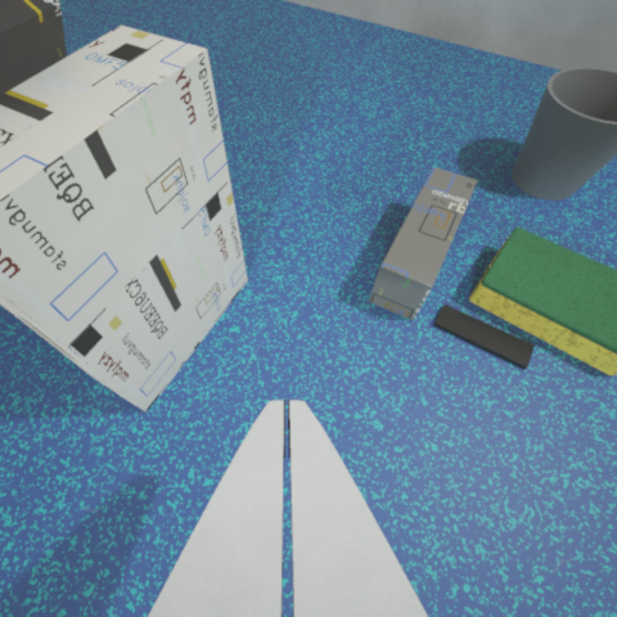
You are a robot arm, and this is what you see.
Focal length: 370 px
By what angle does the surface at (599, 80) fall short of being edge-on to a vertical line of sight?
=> 9°
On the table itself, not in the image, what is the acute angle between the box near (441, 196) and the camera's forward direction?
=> 24°
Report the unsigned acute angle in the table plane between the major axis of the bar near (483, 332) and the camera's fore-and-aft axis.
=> 63°
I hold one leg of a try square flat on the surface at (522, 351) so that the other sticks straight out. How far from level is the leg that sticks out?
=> 90°
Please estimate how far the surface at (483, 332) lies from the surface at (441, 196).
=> 11 cm
